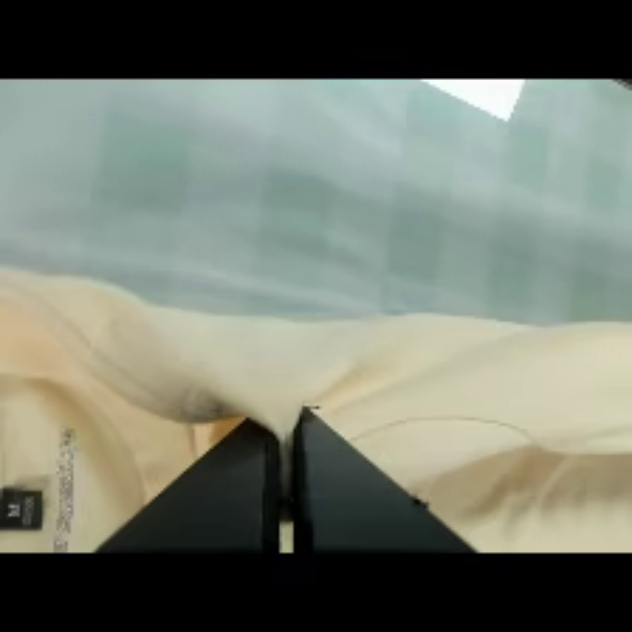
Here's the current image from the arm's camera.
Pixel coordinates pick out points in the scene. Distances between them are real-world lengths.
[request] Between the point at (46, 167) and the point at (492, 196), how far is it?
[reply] ~25.8 centimeters
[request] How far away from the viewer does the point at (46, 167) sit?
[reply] ~27.4 centimeters
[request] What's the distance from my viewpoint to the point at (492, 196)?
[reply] ~40.9 centimeters
